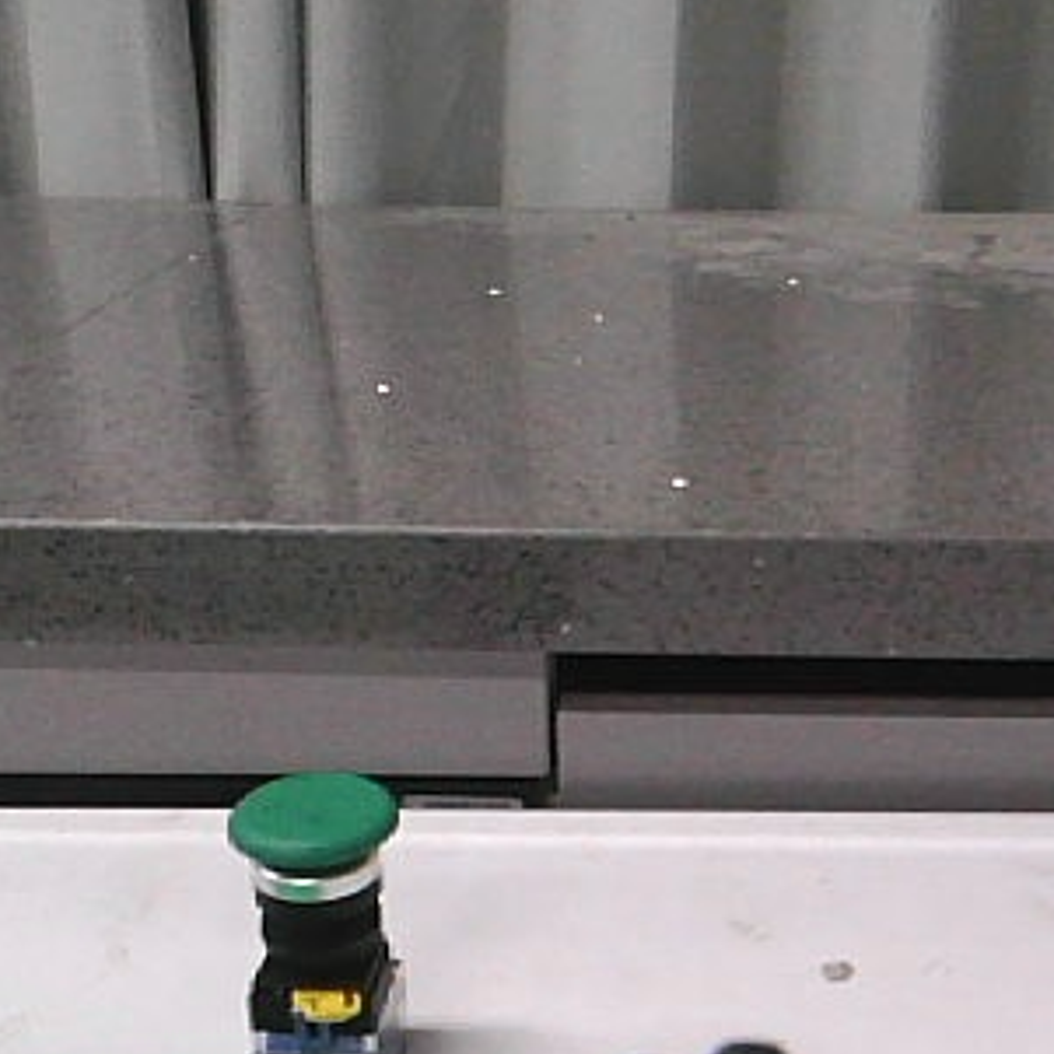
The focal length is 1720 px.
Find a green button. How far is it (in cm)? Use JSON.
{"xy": [309, 824], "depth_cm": 39.4}
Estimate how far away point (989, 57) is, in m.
1.066
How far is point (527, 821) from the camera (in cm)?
55.4
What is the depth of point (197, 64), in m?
1.060
